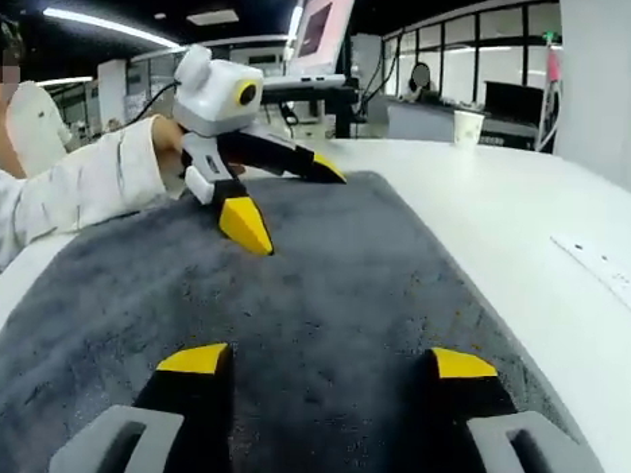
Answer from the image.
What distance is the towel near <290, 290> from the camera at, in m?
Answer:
About 0.166 m.
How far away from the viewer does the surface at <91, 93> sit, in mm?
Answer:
4741 mm, roughly.
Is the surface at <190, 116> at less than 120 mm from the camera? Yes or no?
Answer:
no
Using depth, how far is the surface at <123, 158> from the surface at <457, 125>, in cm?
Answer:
It comes to 62.4 cm.
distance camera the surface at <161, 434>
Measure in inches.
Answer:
I'd estimate 2.1 in.
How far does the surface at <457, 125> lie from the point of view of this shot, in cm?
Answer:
I'd estimate 54.7 cm.
